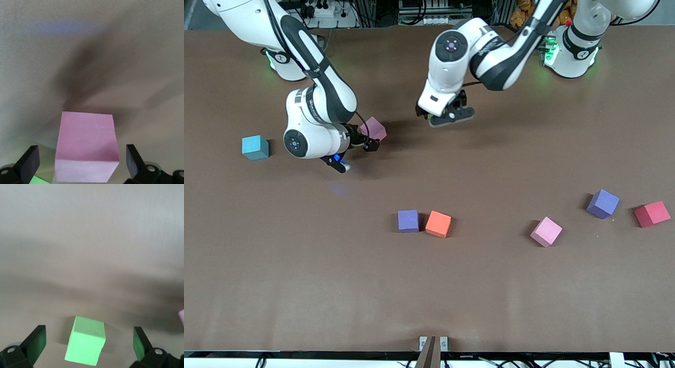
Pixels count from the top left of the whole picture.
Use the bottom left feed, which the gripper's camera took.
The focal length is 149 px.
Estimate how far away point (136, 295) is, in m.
0.29
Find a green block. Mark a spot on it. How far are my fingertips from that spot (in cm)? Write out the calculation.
Where the fingertips would meet: pixel (90, 333), depth ≈ 16.4 cm
Green block: pixel (86, 340), depth ≈ 25.3 cm
Ahead = object depth - fingertip depth = 25.3 - 16.4 = 8.9 cm
Right of the fingertips ≈ -1.2 cm
Down from the fingertips ≈ 4.5 cm
Total distance = sqrt(ahead^2 + right^2 + down^2) = sqrt(8.9^2 + (-1.2)^2 + 4.5^2) = 10.0 cm
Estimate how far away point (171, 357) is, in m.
0.10
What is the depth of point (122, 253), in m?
0.27
